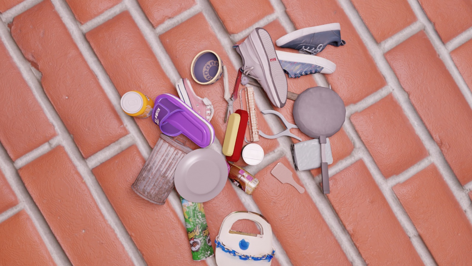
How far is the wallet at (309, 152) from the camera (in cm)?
113.8
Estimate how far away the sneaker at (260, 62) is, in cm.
109.8
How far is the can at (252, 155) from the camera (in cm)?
109.7
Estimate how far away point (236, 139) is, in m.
1.09
